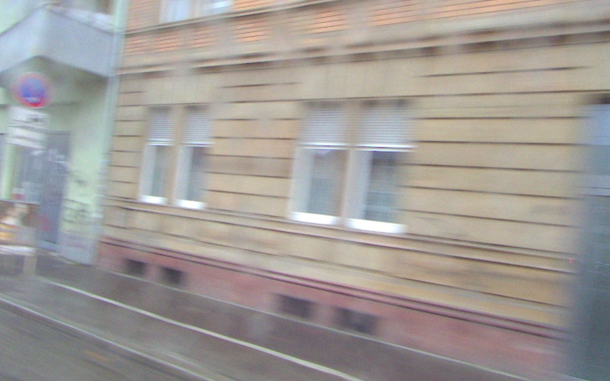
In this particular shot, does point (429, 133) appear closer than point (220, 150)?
Yes

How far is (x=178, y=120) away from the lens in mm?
9248

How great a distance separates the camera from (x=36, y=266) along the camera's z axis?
8.43 meters

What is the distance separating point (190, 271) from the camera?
852 cm

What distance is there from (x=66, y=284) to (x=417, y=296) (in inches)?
239

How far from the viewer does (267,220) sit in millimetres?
7828

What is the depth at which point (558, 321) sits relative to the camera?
17.5 ft

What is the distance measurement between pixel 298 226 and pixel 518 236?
3271 mm

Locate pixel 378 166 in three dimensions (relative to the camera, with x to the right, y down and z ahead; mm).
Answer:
(1193, -370, 7556)

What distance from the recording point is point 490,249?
5870 mm

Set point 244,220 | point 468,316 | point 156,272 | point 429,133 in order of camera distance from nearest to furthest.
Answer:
point 468,316, point 429,133, point 244,220, point 156,272

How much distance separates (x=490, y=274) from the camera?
582 centimetres

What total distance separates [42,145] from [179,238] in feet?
9.55

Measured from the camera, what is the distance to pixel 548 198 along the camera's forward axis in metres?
5.62

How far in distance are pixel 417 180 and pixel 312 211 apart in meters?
2.25

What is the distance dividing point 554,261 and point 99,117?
9.44 metres

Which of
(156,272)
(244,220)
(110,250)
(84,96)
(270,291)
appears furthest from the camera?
(84,96)

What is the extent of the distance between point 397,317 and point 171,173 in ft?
17.2

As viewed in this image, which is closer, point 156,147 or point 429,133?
point 429,133

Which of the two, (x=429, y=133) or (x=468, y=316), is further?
(x=429, y=133)

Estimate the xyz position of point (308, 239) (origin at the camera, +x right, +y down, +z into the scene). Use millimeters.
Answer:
(54, 750, 7314)

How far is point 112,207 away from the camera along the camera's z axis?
1005cm

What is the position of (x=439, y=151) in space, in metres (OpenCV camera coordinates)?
(1.84, -0.51, 6.40)
